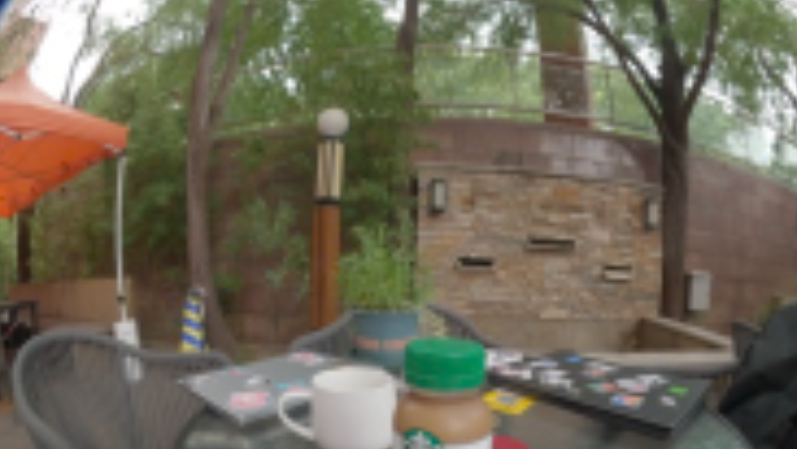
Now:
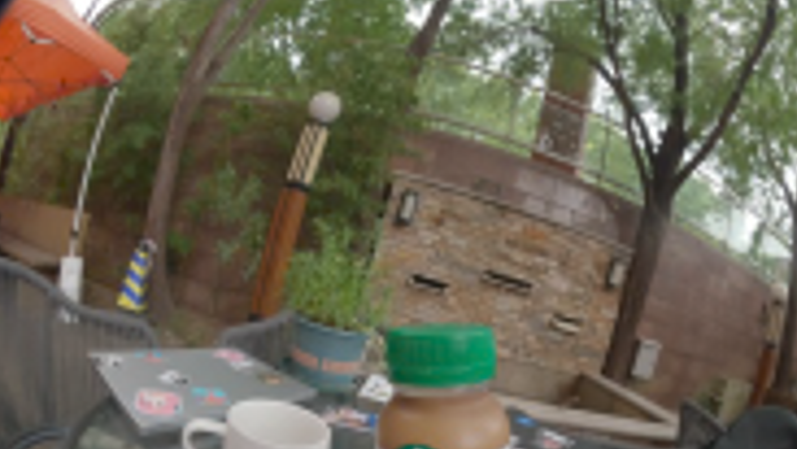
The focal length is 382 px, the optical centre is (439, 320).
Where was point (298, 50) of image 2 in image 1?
[290, 75]
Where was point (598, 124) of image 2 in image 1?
[598, 72]
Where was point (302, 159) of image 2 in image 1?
[326, 175]
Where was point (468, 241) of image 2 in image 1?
[503, 215]
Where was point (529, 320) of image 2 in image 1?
[579, 277]
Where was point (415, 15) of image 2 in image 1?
[393, 11]
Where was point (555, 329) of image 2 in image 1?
[606, 280]
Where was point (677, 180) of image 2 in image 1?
[685, 110]
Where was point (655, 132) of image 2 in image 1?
[653, 68]
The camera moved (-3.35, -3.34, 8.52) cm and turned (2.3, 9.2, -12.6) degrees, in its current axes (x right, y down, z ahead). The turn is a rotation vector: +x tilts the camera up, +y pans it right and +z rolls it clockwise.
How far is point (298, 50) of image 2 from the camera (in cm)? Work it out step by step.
Match in image 1: (290, 75)
Lens distortion: too large to triangulate
Estimated depth ~ 269.7 cm
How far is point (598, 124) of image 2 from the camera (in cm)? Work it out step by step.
Match in image 1: (598, 72)
Lens distortion: too large to triangulate
Estimated depth ~ 352.6 cm
